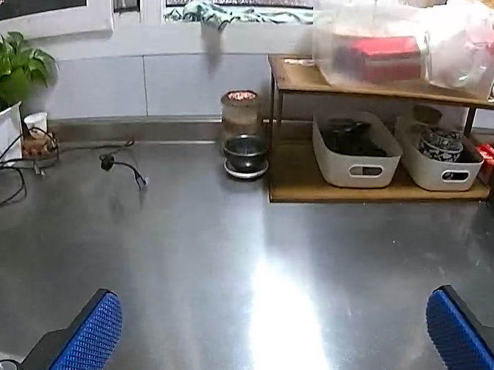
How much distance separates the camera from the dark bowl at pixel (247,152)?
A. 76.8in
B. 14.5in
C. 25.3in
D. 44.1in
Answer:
C
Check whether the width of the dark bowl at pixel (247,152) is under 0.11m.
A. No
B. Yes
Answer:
B
